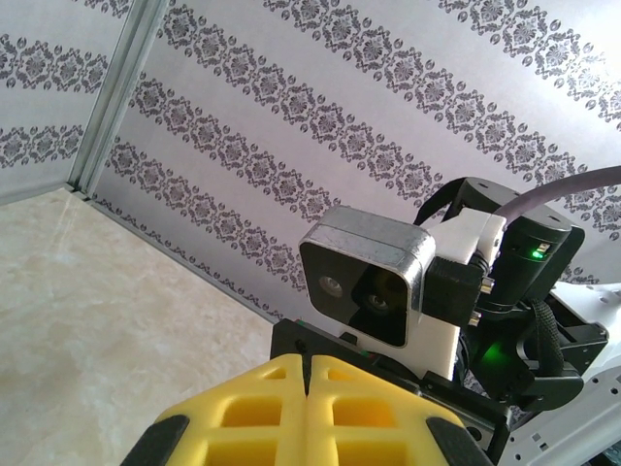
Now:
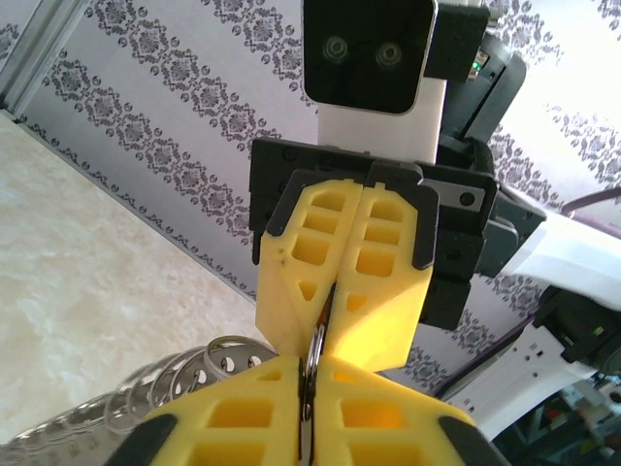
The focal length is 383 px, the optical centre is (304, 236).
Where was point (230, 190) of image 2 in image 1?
[264, 232]
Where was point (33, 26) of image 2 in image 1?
[92, 123]
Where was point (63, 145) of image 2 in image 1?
[125, 212]
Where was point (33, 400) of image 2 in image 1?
[67, 423]
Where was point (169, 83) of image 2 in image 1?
[198, 146]
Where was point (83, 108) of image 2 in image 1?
[136, 179]
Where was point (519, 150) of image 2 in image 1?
[553, 146]
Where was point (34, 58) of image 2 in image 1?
[96, 147]
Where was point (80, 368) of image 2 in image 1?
[111, 397]
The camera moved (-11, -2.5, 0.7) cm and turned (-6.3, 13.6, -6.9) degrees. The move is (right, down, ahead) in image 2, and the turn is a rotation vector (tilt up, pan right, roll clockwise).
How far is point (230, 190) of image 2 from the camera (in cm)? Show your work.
Match in image 1: (264, 232)
Lens distortion: small
Without the rotation = (264, 232) rotated by (6.3, -13.6, 6.9) degrees = (171, 177)
Parallax in x = 171 - 230 = -59 px
Pixels from centre = 171 - 304 = -133 px
Depth = (focal length * move right - pixels from centre * move ahead) / parallax = (383 * (-11) - (-133) * 0.7) / (-59) = (-4213 - (-93.1)) / (-59) = -4119.9 / (-59) = 69.8 cm
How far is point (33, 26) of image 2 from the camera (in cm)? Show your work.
Match in image 1: (92, 123)
Lens distortion: small
Without the rotation = (92, 123) rotated by (6.3, -13.6, 6.9) degrees = (-40, 11)
Parallax in x = -40 - 33 = -73 px
Pixels from centre = -40 - 304 = -344 px
Depth = (focal length * move right - pixels from centre * move ahead) / parallax = (383 * (-11) - (-344) * 0.7) / (-73) = (-4213 - (-240.8)) / (-73) = -3972.2 / (-73) = 54.4 cm
